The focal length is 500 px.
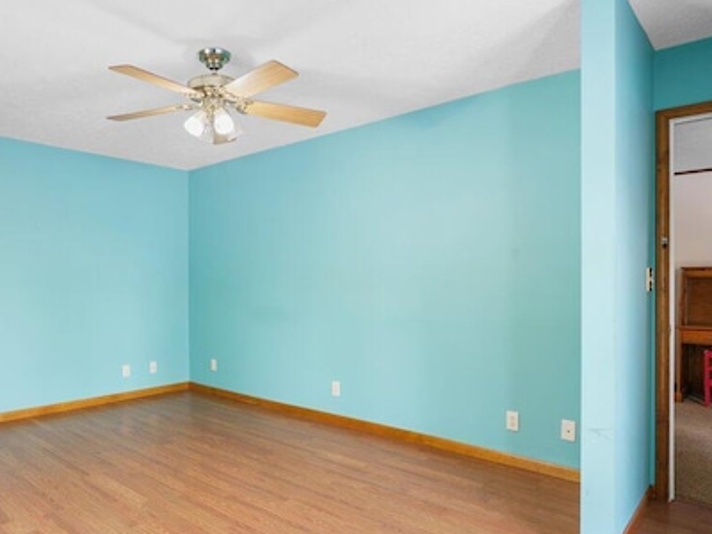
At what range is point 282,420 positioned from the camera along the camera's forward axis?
433 cm

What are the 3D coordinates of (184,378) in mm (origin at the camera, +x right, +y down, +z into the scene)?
(-1953, 1261, 5385)

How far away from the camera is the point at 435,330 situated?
3.76m

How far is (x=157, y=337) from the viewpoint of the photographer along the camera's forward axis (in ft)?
16.8

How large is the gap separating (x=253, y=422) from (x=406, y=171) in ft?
7.97

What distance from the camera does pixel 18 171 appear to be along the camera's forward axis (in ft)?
13.2

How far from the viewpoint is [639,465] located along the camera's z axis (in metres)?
2.88

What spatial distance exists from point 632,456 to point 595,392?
0.63 metres

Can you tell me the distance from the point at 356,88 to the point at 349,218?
117 centimetres

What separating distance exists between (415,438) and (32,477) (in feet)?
8.62

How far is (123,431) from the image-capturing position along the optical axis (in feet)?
12.3

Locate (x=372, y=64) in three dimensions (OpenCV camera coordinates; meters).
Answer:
(0.07, -1.16, 3.00)

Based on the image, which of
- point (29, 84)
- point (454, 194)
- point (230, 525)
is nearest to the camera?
point (230, 525)

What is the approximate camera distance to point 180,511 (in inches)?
97.8

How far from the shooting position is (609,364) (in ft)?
7.49

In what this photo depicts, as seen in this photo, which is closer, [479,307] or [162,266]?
[479,307]

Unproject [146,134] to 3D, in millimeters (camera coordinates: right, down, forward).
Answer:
(-1783, -1123, 4054)

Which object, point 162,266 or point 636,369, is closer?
point 636,369

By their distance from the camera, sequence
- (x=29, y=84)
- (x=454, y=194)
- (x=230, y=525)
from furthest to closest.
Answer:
(x=454, y=194) → (x=29, y=84) → (x=230, y=525)

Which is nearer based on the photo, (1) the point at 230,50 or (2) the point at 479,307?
(1) the point at 230,50

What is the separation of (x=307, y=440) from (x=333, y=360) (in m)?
0.76

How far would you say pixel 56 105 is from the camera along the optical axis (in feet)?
10.8

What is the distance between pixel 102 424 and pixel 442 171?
339cm
